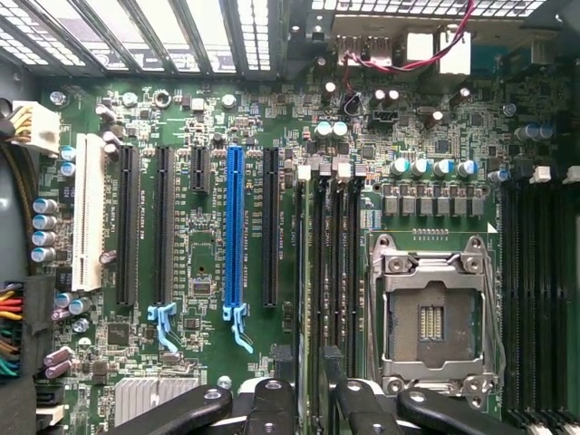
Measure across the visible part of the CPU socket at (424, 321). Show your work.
True size: about 6.3 cm
Edges: (382, 325), (488, 317)
Apparent size = sqrt((488 - 382)^2 + (325 - 317)^2) = 106 px
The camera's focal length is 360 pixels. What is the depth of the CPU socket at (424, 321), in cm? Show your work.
Depth = focal length * true size / apparent size = 360 * 6.3 / 106 = 21.4 cm
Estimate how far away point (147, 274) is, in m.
0.208
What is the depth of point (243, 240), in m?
0.210
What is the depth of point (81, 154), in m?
0.194
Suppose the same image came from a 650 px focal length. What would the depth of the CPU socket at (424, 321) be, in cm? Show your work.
Depth = focal length * true size / apparent size = 650 * 6.3 / 106 = 38.6 cm
